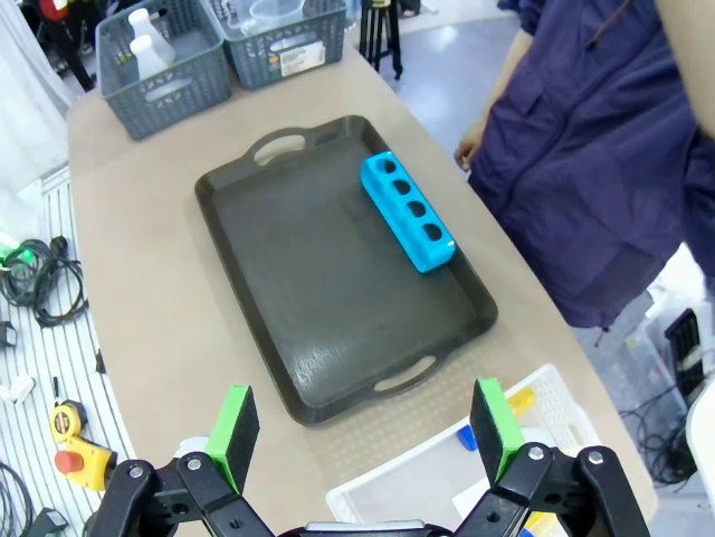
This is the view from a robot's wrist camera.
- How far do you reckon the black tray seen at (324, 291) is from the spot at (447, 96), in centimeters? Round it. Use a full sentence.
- The 3D distance between the black tray seen at (324, 291) and the spot at (447, 96) comes to 177 centimeters.
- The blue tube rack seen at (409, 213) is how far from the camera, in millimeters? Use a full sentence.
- The distance between the lens and the blue tube rack seen at (409, 213) is 511 millimeters.
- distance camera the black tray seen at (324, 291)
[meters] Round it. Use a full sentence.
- Seen from the camera, the black tray seen at (324, 291) lies at a depth of 0.52 meters.
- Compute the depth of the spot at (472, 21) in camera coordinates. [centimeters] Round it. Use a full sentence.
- Along the camera's viewing axis, the spot at (472, 21) is 225 centimeters out.
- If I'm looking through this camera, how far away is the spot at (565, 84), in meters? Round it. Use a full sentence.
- In this image, the depth of the spot at (565, 84) is roughly 0.44 meters.
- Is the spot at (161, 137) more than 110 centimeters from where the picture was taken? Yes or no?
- no
